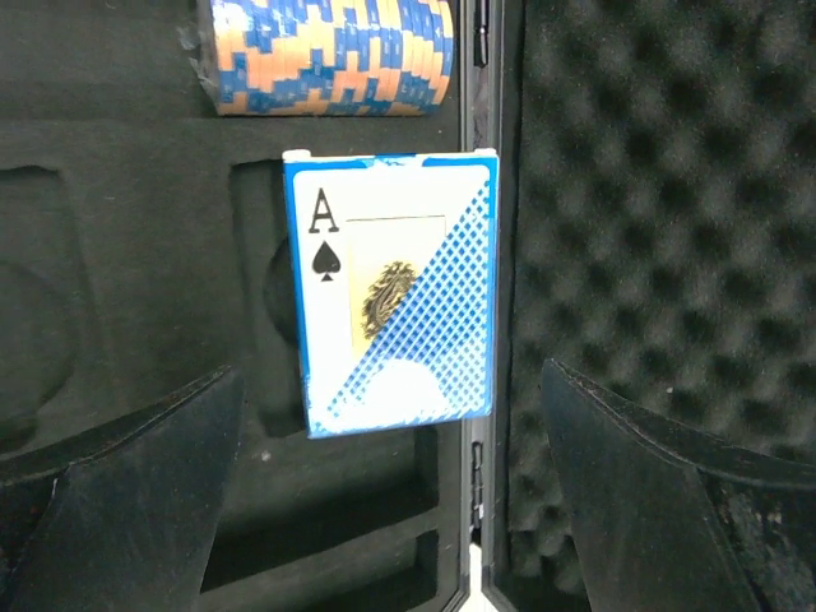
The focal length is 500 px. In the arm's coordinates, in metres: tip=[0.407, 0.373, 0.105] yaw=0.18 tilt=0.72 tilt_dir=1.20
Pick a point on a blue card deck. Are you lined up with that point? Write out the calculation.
Blue card deck: at (397, 293)
Going straight down, the gripper lands at: (373, 357)
Gap right in the picture ≈ 0.009 m
Gap up in the picture ≈ 0.021 m
Picture right, in the arm's axes = (cos(yaw), sin(yaw)) = (cos(0.18), sin(0.18)) = (0.984, 0.179)
Picture up, in the arm's axes = (-sin(yaw), cos(yaw)) = (-0.179, 0.984)
Move = gap right × picture right + gap up × picture up = 0.009 × (0.984, 0.179) + 0.021 × (-0.179, 0.984) = (0.005, 0.022) m
Goal = tip + move = (0.407, 0.373) + (0.005, 0.022) = (0.412, 0.395) m
Length of the move = √(0.005² + 0.022²) = 0.023 m
Lined up (within 0.02 m)? 0.023 ≥ 0.02, so no
